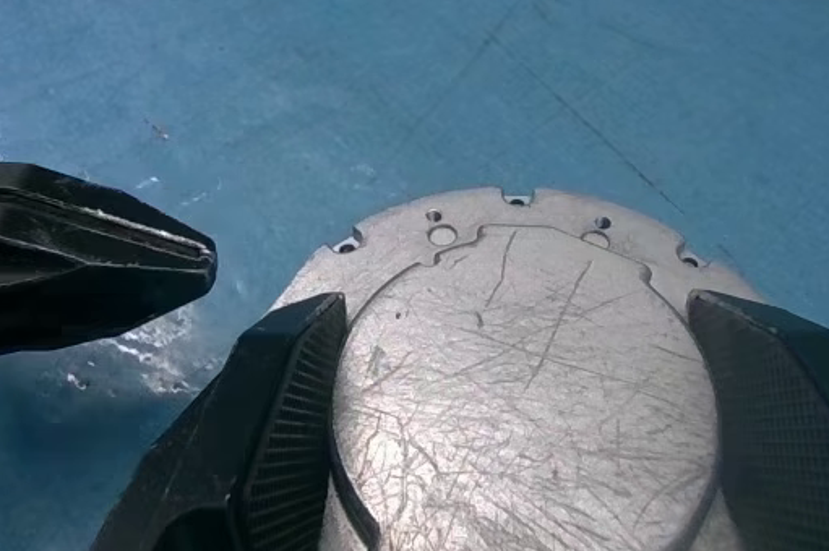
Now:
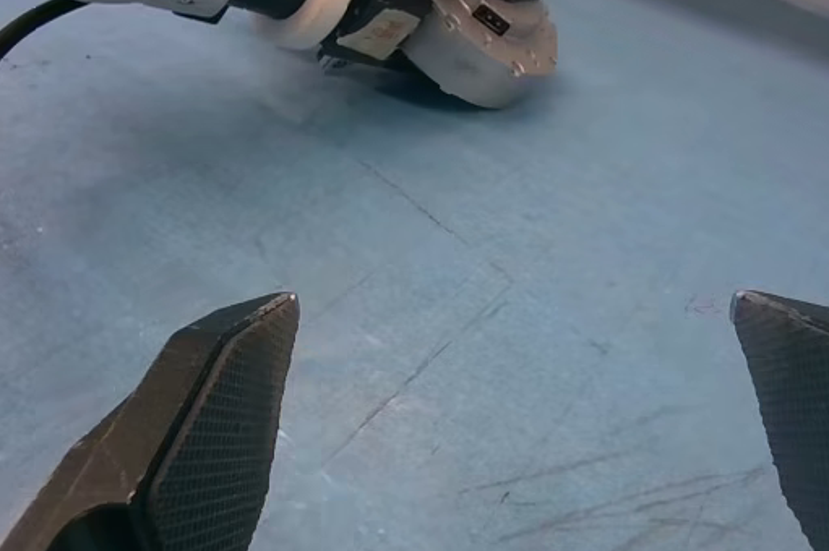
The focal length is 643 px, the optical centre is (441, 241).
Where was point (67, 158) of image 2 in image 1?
[236, 88]
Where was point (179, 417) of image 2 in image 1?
on the gripper
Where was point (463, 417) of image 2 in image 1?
hidden
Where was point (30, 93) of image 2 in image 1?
[194, 4]
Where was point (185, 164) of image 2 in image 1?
[361, 98]
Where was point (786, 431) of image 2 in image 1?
on the gripper
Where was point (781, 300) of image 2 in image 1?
on the gripper
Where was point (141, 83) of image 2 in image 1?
out of view
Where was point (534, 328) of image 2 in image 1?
hidden
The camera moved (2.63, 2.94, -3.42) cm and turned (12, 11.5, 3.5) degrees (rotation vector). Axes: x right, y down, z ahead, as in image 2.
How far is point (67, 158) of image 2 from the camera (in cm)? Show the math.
Same point in image 1: (236, 88)
Lens distortion: small
Corrected for the turn = (236, 88) rotated by (-12, -11.5, -3.5) degrees = (84, 236)
Disparity in y = 236 - 158 = 78 px
Pixels from centre = 236 - 241 = -5 px
Depth = (focal length × move down - pixels from centre × move ahead) / disparity = (643 × 2.94 - (-5) × (-3.42)) / 78 = (1890.42 - 17.1) / 78 = 1873.32 / 78 = 24.0 cm
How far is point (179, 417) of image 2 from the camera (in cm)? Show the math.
Same point in image 1: it moves with the camera, so can't triangulate
Depth ≈ 6.8 cm
